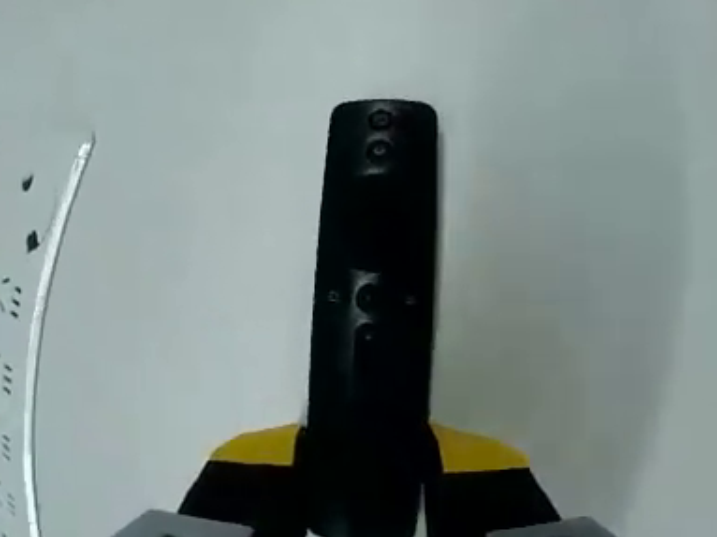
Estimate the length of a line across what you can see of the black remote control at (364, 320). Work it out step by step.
Real size ≈ 3.6 cm
Edge pixels: (312, 315), (431, 327)
Size in the image = sqrt((431 - 312)^2 + (327 - 315)^2) = 120 px
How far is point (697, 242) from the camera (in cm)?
13.4
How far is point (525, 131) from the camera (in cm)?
14.7
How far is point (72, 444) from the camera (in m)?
0.129
